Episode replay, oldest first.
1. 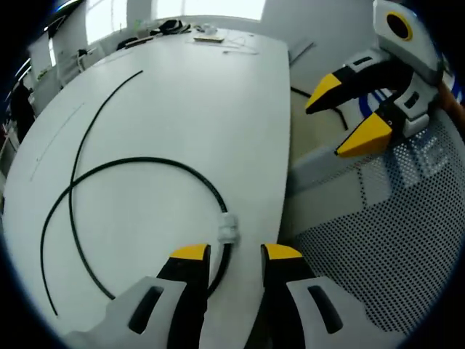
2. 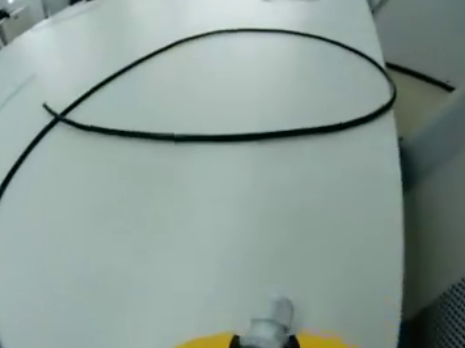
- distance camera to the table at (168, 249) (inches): 6.5
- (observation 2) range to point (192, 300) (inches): 5.6
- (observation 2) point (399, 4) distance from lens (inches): 59.3
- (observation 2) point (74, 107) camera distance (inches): 11.2
